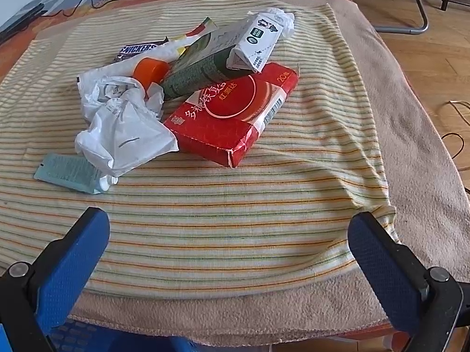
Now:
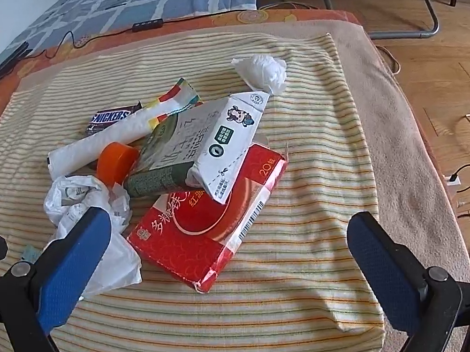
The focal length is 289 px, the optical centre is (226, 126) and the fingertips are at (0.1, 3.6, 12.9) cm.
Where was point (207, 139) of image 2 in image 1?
[244, 34]
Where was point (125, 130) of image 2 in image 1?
[156, 55]
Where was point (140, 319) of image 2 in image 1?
[167, 203]
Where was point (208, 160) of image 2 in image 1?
[247, 44]
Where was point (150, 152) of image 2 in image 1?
[185, 60]
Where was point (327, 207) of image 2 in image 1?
[332, 114]
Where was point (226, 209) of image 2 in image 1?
[252, 100]
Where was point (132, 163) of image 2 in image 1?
[166, 72]
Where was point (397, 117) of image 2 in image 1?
[386, 65]
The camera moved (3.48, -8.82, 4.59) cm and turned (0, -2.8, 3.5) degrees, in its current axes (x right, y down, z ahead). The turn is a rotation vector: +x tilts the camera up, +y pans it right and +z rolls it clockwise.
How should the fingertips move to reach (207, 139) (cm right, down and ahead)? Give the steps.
In image 1: (244, 34)
Lens distortion: small
With the camera's turn undone = (244, 34) rotated by (0, 2.8, -3.5) degrees = (253, 32)
Disparity in y = 32 - 139 = -107 px
Pixels from centre = 32 - 126 = -94 px
Depth = (focal length * move down - pixels from centre * move ahead) / disparity = (289 * (-8.82) - (-94) * 4.59) / (-107) = (-2548.98 - (-431.46)) / (-107) = -2117.52 / (-107) = 19.8 cm
Right of the camera = (x - centre x) * depth / focal length = (207 - 226) * 19.8 / 289 = -1.3 cm
Down from the camera = (y - centre y) * depth / focal length = (139 - 126) * 19.8 / 289 = 0.9 cm
Offset = (right, down, depth) - fingertips = (-1.3, 0.9, 19.8) - (0.1, 3.6, 12.9) = (-1.4, -2.7, 6.9) cm
Is that point where the fingertips would close? no
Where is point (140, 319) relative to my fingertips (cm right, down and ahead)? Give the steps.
In image 1: (167, 203)
Lens distortion: too large to triangulate
Depth by eye: about 18.7 cm
Right of the camera: about -6.9 cm
Down from the camera: about 15.6 cm
Offset = (right, down, depth) - fingertips = (-6.9, 15.6, 18.7) - (0.1, 3.6, 12.9) = (-7.0, 12.0, 5.8) cm
Is that point where the fingertips would close? no
